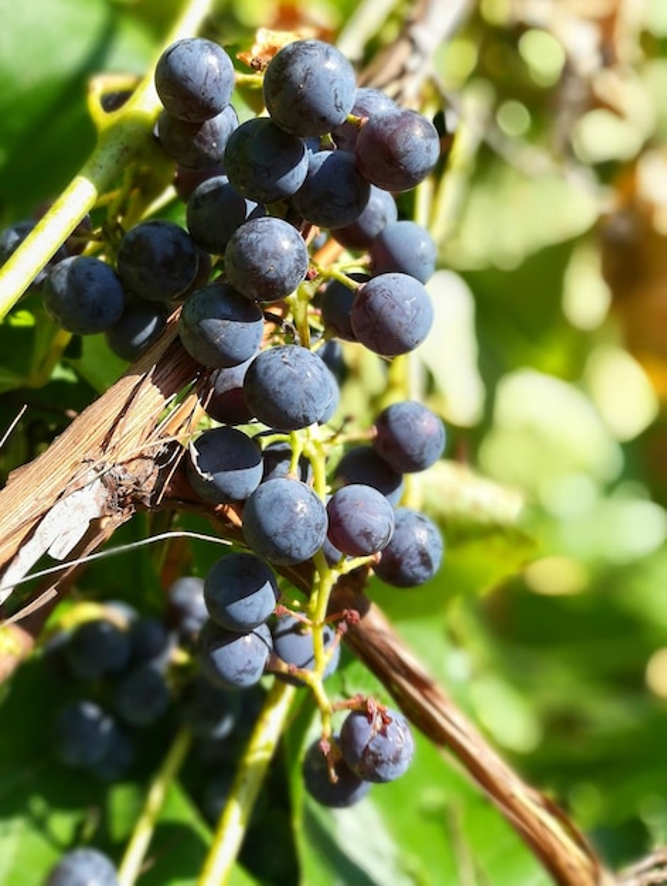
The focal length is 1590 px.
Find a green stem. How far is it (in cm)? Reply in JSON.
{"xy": [247, 786], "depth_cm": 33.8}
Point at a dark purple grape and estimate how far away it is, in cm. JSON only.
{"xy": [309, 88], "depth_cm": 25.9}
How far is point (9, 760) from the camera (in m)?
0.388
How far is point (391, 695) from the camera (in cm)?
30.9
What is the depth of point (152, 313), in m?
0.287
